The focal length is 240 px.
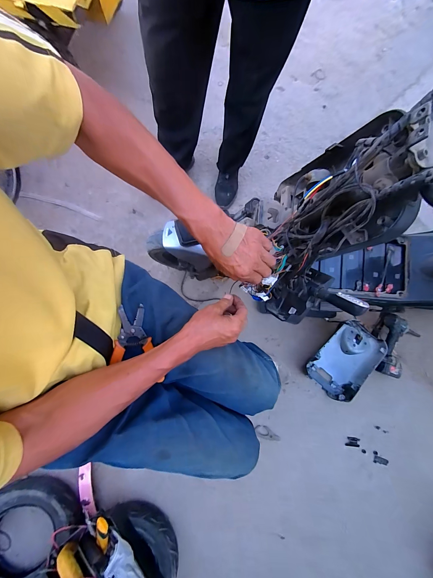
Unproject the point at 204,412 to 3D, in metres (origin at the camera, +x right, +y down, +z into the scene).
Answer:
(-0.022, 0.240, 0.451)

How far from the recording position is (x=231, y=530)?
0.76m

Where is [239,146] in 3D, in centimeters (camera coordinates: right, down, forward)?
(9.2, -54.7, 95.7)

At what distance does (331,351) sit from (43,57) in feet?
3.53

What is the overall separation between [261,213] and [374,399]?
905 millimetres

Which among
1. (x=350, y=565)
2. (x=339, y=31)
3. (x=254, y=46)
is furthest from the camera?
(x=339, y=31)

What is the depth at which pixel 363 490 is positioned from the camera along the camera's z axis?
82.3 centimetres

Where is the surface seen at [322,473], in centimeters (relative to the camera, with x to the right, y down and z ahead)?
(39.0, 67.9, 83.8)

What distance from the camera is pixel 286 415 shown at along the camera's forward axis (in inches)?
35.49

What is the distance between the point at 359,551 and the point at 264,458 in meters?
0.42

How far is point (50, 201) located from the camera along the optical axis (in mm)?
1110

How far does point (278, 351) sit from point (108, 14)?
62.20 inches

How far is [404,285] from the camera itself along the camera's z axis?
2.561 ft

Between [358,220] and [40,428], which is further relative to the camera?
[358,220]

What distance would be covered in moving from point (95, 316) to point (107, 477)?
0.71 m

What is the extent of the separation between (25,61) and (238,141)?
804 mm

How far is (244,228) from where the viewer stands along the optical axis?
396mm

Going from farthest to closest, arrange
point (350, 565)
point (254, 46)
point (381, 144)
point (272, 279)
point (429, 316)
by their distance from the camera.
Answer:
1. point (429, 316)
2. point (350, 565)
3. point (254, 46)
4. point (272, 279)
5. point (381, 144)

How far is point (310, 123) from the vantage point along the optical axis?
4.272ft

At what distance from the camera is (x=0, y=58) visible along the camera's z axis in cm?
23.0

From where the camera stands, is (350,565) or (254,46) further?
(350,565)

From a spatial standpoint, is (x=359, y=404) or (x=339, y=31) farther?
(x=339, y=31)

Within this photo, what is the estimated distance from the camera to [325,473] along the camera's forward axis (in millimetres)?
838
